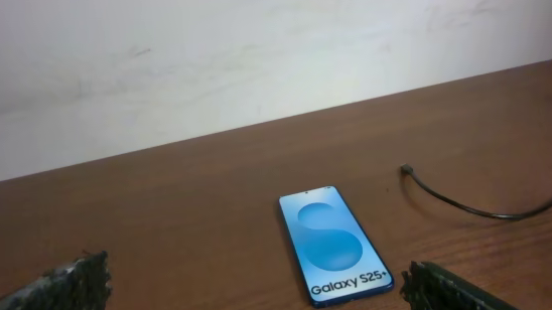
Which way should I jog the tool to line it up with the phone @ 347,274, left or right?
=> Right.
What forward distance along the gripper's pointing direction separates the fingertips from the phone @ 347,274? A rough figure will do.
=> Approx. 15 cm.
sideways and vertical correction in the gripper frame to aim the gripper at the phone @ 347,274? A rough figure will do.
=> 8 cm to the right, 15 cm down.
